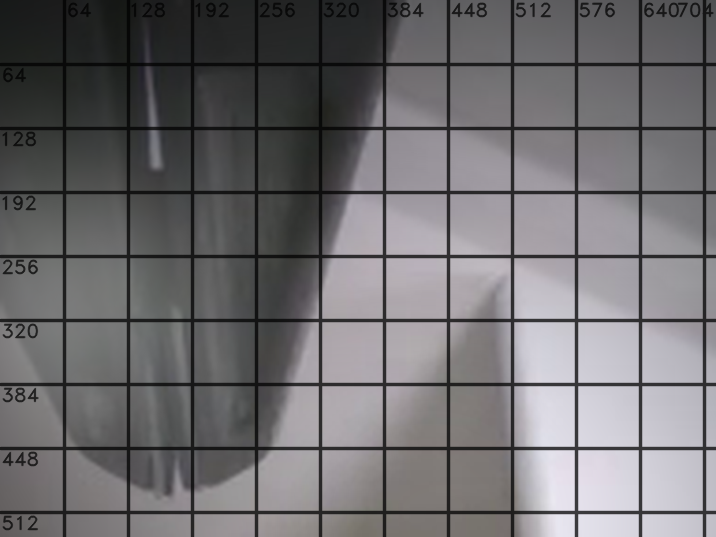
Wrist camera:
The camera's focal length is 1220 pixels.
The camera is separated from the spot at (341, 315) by 0.54 m.
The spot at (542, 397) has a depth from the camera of 0.44 m.
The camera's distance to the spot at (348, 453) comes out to 0.56 m.
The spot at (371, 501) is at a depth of 0.57 m.
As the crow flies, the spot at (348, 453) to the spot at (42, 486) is 0.15 m.
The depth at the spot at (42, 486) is 0.57 m.
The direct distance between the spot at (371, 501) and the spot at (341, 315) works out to 0.09 m.
